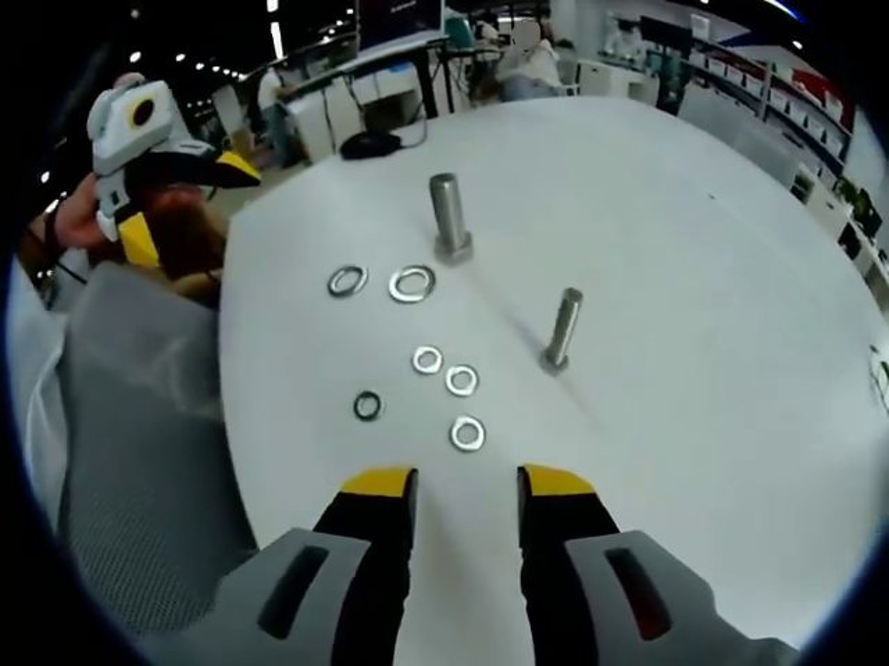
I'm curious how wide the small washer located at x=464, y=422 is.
My estimate is 18mm.

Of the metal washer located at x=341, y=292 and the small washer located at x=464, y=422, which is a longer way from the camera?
It would be the metal washer.

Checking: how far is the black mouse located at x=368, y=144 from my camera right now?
The depth is 369mm.

